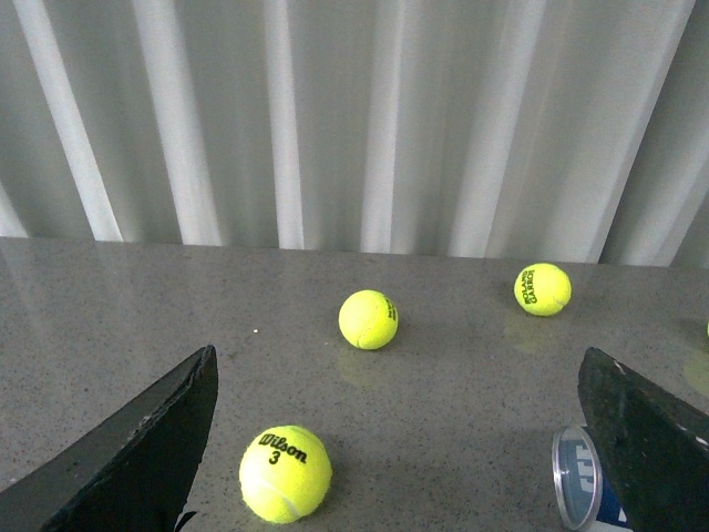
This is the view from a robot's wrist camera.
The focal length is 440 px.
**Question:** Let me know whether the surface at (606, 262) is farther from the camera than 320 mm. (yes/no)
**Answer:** Yes.

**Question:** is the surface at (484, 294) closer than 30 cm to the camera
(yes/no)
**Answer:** No.

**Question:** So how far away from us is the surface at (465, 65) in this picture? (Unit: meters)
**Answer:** ~0.580 m.

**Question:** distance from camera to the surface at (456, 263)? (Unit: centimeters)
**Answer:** ~70.4 cm.

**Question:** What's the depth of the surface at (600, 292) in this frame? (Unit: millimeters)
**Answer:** ~652 mm.

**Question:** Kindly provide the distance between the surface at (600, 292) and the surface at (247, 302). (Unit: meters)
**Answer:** ~0.512 m.

